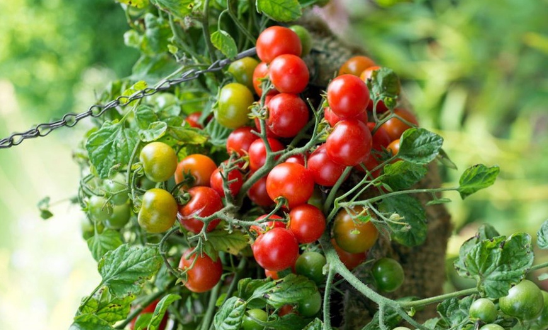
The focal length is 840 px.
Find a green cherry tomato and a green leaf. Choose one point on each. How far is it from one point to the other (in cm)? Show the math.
Green cherry tomato: at (234, 105), depth ≈ 53.5 cm
Green leaf: at (499, 263), depth ≈ 45.8 cm
Offset in the image plane ≈ 17.5 cm
Depth offset = 53.5 - 45.8 = 7.7 cm
Distance = √(offset in the image plane² + depth offset²) = √(17.5² + 7.7²) = 19.1 cm
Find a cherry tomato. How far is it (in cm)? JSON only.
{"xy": [349, 143], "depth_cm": 47.4}
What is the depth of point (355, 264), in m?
0.535
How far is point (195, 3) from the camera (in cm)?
53.6
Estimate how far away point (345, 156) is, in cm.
47.6
